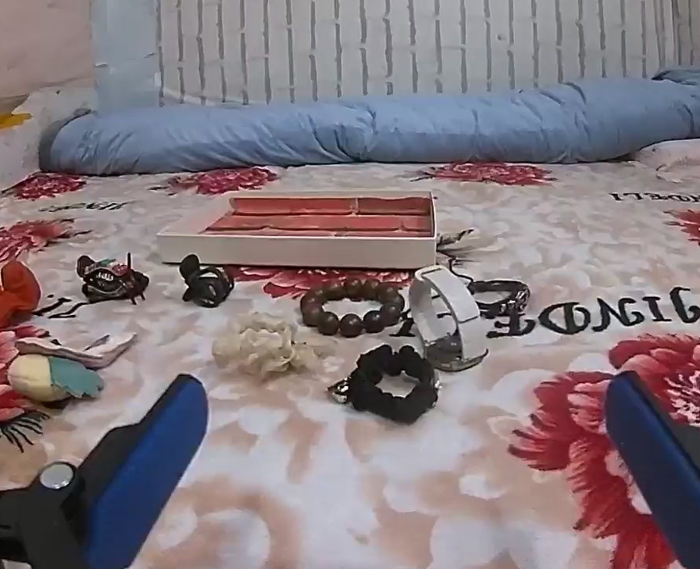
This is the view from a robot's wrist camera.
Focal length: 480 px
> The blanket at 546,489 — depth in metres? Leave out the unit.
0.207
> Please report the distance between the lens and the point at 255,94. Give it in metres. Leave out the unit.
1.516
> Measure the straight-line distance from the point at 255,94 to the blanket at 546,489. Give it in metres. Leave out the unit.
1.559
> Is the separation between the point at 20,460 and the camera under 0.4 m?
Yep
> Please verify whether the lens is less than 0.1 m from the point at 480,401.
Nope
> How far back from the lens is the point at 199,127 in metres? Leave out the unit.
1.173
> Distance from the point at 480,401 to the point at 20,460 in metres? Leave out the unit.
0.292
